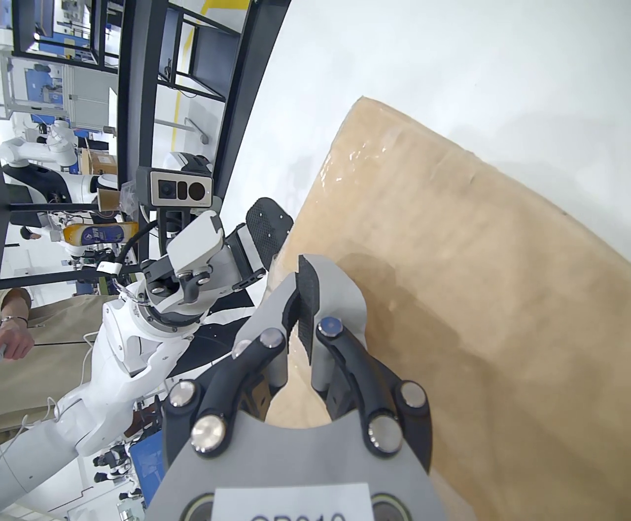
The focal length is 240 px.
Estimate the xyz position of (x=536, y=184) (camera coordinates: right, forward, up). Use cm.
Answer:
(18.6, 17.2, 6.3)

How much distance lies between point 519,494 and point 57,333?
37.52 inches

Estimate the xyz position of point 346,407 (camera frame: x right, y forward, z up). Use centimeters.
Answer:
(1.3, 7.1, -4.3)

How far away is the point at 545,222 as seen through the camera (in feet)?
0.275

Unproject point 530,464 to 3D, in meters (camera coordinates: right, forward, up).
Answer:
(0.095, 0.088, -0.082)

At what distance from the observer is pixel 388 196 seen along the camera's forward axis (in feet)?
0.377

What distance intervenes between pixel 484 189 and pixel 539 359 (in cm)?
7.2

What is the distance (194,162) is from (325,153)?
143.6 cm

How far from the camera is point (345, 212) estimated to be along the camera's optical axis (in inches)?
5.10

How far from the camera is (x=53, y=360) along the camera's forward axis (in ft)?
1.999

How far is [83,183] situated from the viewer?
1.186 meters

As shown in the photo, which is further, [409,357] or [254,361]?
[409,357]

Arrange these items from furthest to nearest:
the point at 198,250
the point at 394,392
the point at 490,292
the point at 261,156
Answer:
1. the point at 261,156
2. the point at 198,250
3. the point at 490,292
4. the point at 394,392

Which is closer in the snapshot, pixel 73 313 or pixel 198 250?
pixel 198 250

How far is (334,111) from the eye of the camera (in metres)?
0.304

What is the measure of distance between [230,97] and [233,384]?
0.943m

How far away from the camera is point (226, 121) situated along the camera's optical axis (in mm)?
821

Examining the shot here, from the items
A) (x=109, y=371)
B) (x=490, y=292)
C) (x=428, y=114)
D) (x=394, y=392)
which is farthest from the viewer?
(x=109, y=371)

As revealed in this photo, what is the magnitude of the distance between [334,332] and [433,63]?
280 millimetres

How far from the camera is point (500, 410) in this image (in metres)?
0.095

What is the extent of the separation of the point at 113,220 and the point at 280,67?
2.255ft

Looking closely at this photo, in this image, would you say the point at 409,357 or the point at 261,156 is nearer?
the point at 409,357

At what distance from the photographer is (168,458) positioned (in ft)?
0.205
